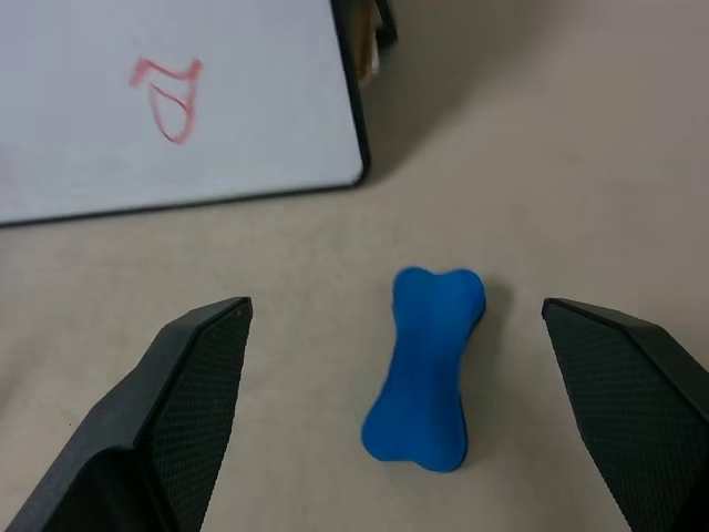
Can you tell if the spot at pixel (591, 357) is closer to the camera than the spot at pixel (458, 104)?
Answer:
Yep
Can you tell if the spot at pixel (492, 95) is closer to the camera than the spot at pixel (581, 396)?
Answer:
Nope
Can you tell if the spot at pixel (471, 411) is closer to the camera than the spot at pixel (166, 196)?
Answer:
Yep
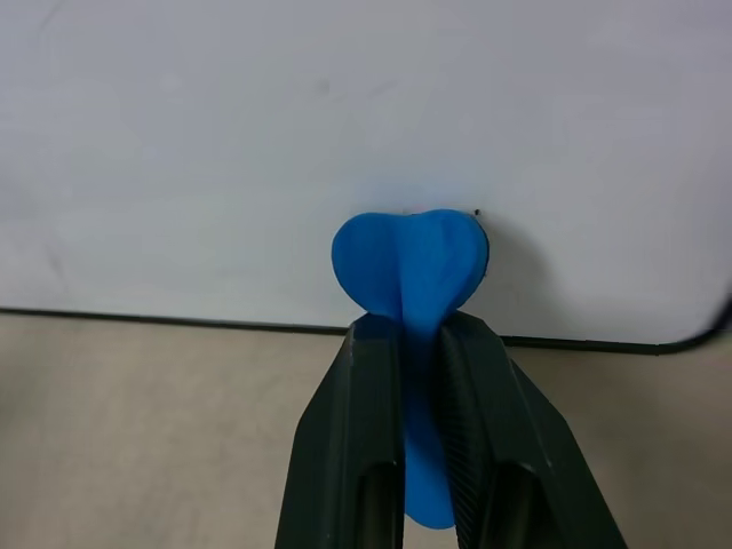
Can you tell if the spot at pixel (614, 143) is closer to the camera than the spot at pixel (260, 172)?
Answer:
Yep
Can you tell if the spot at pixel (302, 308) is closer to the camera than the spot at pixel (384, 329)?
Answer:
Nope
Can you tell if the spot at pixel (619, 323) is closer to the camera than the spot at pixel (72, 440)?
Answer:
Yep
